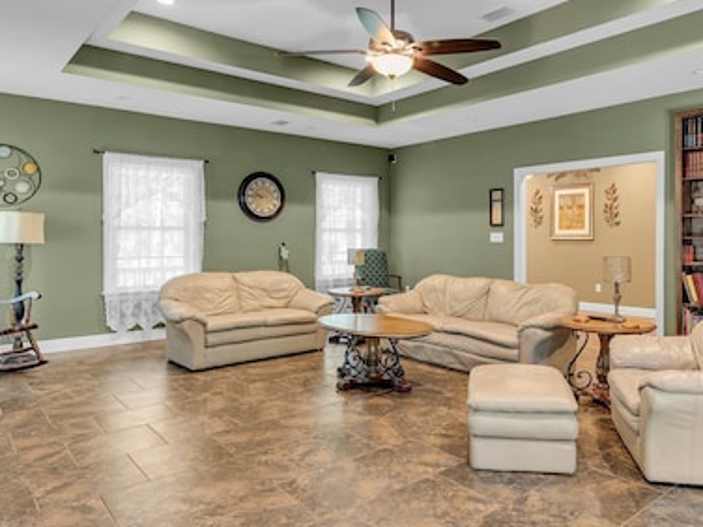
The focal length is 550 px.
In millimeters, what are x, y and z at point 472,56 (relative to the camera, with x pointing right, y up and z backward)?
(1157, 1969, -5057)

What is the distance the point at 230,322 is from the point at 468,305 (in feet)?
7.64

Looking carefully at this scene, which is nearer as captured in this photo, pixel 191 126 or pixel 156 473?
pixel 156 473

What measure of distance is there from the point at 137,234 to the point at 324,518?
4.89 metres

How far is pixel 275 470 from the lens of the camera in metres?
3.10

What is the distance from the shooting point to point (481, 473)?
2.93 meters

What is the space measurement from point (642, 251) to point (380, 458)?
6.06 m

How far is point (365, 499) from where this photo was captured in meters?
2.73

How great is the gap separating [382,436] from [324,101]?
4.23 metres

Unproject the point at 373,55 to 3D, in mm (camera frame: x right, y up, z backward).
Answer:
(152, 1364, -3551)

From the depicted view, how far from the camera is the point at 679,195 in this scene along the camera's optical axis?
16.0 feet

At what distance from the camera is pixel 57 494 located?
2961 millimetres

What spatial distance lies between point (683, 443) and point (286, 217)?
5.81 metres

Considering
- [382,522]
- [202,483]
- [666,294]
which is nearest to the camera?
[382,522]

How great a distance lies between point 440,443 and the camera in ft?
11.0

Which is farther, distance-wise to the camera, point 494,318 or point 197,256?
point 197,256

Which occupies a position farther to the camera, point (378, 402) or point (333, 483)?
point (378, 402)

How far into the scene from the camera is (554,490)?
2695 mm

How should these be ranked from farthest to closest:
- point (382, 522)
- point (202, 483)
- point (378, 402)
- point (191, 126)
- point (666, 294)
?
1. point (191, 126)
2. point (666, 294)
3. point (378, 402)
4. point (202, 483)
5. point (382, 522)

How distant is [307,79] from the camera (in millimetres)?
5866

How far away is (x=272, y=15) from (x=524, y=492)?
4.12 meters

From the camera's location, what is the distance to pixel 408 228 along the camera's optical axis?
8344 millimetres

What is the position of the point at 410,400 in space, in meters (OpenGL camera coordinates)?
(0.47, -1.04, -4.22)
